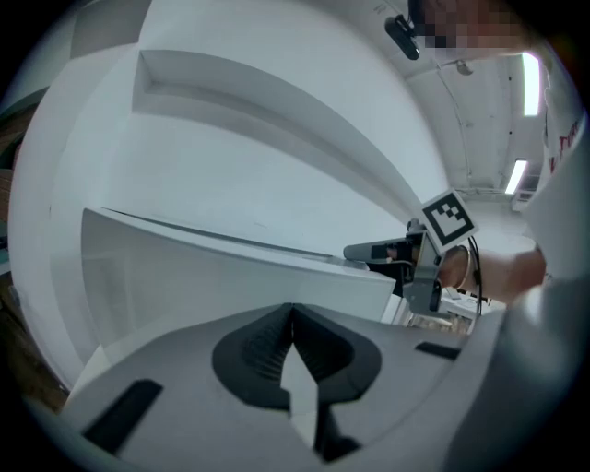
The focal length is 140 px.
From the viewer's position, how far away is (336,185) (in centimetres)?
61.4

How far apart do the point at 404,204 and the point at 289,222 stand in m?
1.040

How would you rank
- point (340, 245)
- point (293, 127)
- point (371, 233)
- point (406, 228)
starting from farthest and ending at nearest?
point (406, 228) > point (371, 233) > point (340, 245) > point (293, 127)

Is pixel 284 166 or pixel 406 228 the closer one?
pixel 284 166

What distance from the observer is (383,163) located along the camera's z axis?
0.583m

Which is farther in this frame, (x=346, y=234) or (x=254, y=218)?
(x=346, y=234)

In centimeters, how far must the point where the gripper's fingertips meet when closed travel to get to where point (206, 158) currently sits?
48.8

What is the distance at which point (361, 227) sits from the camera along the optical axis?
72.7 centimetres

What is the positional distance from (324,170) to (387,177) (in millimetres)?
435

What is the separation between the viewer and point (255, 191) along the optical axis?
45.3 cm

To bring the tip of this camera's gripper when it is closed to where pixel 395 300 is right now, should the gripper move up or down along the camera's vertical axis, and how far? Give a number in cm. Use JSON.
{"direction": "down", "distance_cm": 58.1}

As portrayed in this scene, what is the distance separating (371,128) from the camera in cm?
46.0

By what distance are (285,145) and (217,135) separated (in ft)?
0.818

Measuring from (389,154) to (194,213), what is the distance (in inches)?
33.31

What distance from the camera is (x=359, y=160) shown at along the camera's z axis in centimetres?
63.3

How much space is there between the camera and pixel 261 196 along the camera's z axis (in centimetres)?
46.4

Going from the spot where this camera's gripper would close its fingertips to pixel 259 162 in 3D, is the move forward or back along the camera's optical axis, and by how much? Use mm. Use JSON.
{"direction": "forward", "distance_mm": 337}

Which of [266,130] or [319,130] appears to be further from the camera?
[319,130]

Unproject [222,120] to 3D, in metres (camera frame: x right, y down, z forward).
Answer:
(-0.244, -0.398, 0.364)

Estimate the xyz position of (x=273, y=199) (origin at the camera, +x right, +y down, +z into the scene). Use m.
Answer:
(-0.074, -0.131, 0.485)

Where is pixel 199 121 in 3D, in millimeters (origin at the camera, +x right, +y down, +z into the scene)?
(-314, -383, 330)

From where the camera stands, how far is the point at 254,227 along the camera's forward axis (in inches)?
18.26

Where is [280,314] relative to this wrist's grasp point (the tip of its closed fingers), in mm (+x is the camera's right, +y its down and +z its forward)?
(-17, 3, -19)

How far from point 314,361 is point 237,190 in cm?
46.6

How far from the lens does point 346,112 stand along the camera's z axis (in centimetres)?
39.3

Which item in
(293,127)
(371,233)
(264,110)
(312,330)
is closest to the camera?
(312,330)

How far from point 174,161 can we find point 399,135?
986 mm
